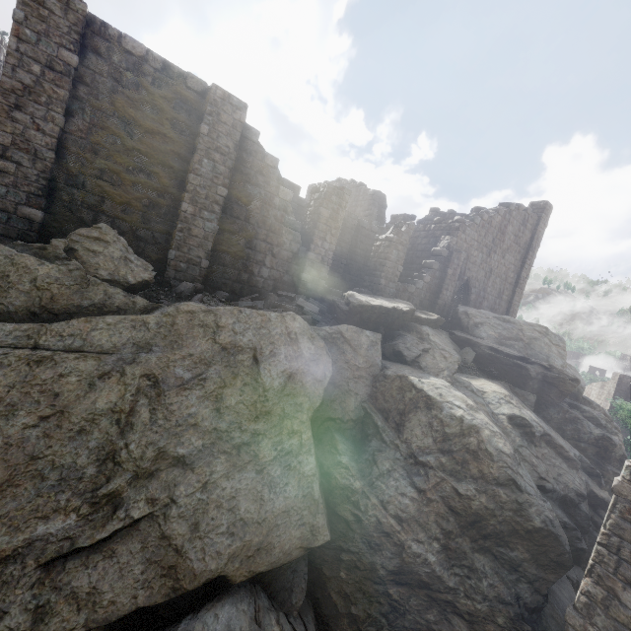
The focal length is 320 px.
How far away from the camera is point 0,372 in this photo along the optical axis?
237 inches

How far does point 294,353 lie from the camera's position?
866cm

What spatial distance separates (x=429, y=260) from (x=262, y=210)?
11.3 meters

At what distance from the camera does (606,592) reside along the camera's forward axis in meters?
5.61

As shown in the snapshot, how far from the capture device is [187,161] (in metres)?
10.8

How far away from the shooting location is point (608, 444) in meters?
14.7

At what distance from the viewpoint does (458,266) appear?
65.7ft

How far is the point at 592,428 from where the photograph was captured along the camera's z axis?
14859mm

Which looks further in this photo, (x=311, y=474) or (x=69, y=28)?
(x=69, y=28)

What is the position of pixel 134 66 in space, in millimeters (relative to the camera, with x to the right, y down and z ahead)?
(-5457, -7508, 9516)

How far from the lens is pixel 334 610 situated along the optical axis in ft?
26.3

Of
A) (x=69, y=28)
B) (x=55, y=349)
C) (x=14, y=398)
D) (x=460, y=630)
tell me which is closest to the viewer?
(x=14, y=398)

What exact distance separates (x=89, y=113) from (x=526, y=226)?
2726 centimetres

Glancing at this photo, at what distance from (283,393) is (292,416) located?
0.61 meters

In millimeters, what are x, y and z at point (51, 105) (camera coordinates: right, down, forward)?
(-7145, -5676, 8547)

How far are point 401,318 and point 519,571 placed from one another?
346 inches

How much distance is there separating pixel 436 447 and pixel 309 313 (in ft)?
19.7

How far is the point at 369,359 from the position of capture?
10.5 m

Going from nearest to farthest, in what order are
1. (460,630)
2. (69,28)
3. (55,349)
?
1. (55,349)
2. (460,630)
3. (69,28)

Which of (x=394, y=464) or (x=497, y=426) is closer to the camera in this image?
(x=394, y=464)

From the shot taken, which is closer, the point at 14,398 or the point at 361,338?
the point at 14,398

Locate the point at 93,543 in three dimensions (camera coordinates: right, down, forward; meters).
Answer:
(-4.03, 4.14, 5.72)

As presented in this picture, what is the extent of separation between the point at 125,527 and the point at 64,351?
3731 mm
